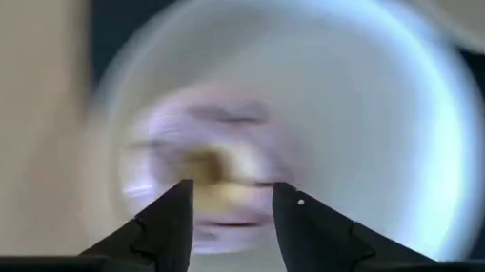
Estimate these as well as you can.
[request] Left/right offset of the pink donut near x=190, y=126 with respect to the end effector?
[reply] 0.022 meters left.
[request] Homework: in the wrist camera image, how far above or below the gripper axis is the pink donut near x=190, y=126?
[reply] 0.008 meters up.
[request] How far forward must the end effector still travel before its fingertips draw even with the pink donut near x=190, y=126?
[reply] 0.059 meters.
